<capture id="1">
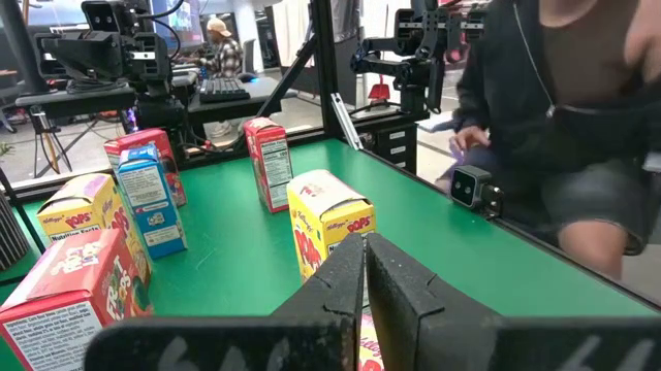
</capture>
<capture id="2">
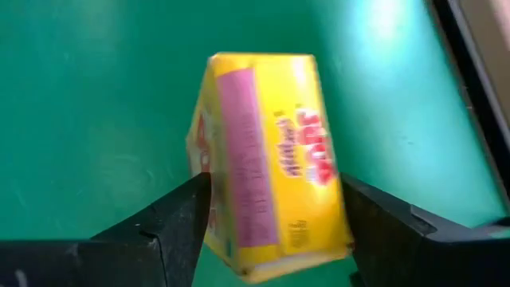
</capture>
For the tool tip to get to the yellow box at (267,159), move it 0.6 centimetres left, 2.1 centimetres up and 2.1 centimetres back.
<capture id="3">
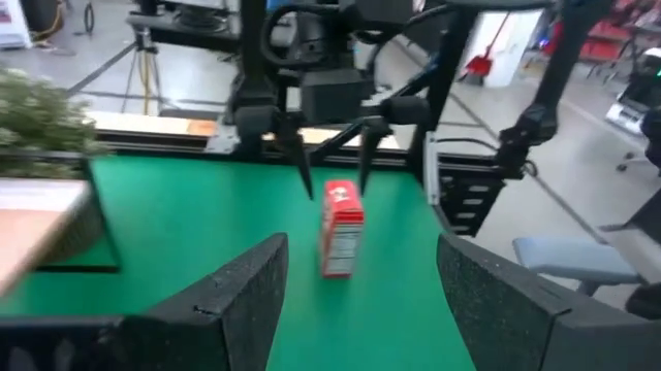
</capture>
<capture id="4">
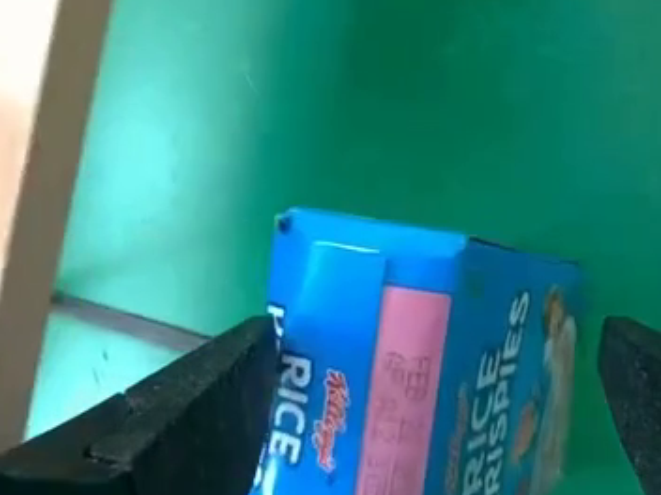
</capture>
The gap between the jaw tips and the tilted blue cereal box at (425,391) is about 1.2 centimetres.
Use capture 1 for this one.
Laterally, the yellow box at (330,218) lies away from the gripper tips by 1.3 centimetres left.
